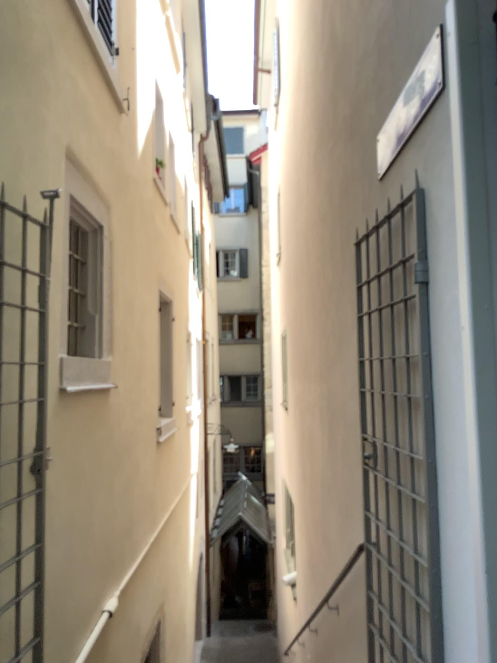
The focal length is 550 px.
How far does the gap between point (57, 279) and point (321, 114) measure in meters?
2.63

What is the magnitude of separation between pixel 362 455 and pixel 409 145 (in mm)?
1627

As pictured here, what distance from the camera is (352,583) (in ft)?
12.2

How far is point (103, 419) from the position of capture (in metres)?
3.75

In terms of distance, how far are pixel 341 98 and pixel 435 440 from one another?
2.48 m

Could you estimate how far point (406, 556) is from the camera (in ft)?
7.06

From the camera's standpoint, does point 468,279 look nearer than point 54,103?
Yes

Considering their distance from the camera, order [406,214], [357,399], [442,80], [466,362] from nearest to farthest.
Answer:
[466,362], [442,80], [406,214], [357,399]

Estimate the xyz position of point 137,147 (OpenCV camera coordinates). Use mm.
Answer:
(-1003, -1624, 4883)

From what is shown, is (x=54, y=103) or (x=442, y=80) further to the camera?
(x=54, y=103)

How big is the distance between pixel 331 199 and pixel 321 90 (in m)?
1.00

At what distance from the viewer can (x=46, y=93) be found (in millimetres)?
2664

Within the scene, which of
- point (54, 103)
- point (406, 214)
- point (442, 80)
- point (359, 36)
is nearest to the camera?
point (442, 80)

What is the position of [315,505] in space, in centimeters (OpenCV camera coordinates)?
(56, 148, 463)

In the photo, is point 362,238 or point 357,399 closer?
point 362,238

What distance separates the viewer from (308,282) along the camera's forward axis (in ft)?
16.2

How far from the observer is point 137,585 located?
4.64 meters

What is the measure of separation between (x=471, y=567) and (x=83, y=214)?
2873mm

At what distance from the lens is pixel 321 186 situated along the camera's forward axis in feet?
14.1

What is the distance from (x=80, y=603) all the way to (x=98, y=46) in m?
3.46

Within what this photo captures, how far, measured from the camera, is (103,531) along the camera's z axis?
367cm

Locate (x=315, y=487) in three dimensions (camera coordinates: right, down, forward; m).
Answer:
(0.56, 1.33, 4.64)

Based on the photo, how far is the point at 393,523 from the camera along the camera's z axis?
230 centimetres
